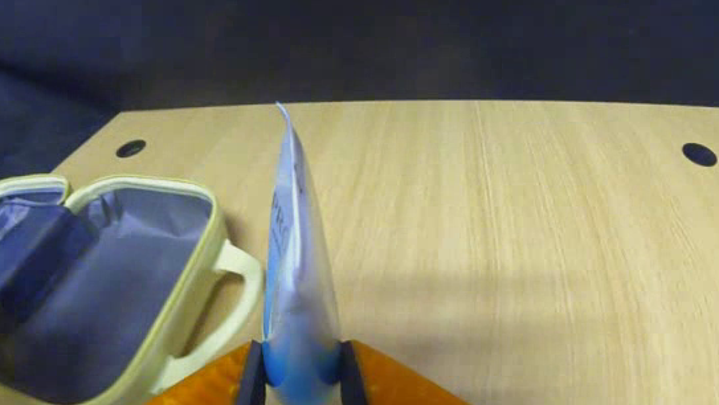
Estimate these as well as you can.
Question: What's the camera depth reading for the spot at pixel [420, 91]? [millimetres] A rough figure will do. Digits only.
Answer: 589

Question: Of the two, the blue-and-white tube near [294, 273] and the spot at pixel [523, 66], which one is farther back?
Answer: spot at pixel [523, 66]

Question: Work out how far the spot at pixel [408, 13] is from the camera's viewpoint. [millimetres] A rough figure will do. Digits only.
Answer: 488

Question: In this picture, how far from the camera is the spot at pixel [581, 355]? [millimetres] A rough figure will do. Digits only.
Answer: 282

Question: Checking: how far is the spot at pixel [395, 99] from the blue-and-white tube near [294, 273]? [millimetres] A rough figure will do. Digits only.
Answer: 531

